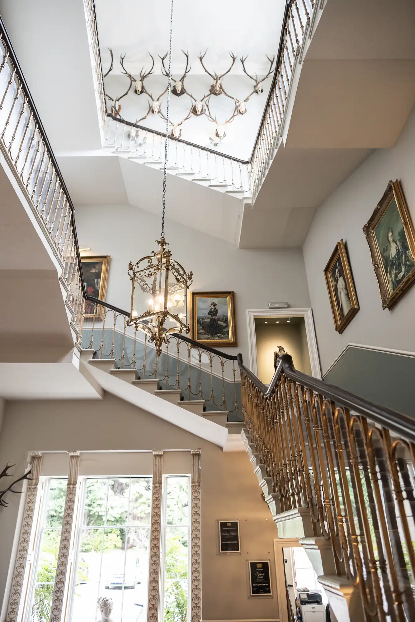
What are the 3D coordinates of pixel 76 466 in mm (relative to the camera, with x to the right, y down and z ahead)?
(-2082, 2459, 6551)

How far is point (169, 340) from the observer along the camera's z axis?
286 inches

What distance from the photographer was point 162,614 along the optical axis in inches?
228

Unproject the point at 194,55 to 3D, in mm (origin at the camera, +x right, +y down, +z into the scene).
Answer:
(-303, -5913, 9570)

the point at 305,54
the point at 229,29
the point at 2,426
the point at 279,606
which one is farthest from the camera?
the point at 229,29

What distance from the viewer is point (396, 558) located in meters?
2.13

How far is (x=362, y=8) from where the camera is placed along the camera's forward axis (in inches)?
138

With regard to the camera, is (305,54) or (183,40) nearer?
(305,54)

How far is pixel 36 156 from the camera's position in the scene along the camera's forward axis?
417cm

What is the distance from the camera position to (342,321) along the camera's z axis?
5.94m

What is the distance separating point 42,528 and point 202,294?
4599mm

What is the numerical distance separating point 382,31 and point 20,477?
7.24 meters

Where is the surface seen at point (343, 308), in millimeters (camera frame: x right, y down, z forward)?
(1960, -29, 5957)

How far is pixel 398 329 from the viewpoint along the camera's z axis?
452 cm

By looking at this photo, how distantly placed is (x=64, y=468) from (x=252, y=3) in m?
9.94

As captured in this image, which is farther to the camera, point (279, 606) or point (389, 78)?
point (279, 606)

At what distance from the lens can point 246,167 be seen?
793 cm

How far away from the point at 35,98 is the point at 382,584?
27.2ft

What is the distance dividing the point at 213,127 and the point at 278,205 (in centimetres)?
353

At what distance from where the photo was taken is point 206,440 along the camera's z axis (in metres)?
6.61

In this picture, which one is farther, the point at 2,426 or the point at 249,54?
the point at 249,54

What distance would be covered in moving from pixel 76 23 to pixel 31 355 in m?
5.21

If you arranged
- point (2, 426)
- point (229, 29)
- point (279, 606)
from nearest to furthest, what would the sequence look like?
1. point (279, 606)
2. point (2, 426)
3. point (229, 29)
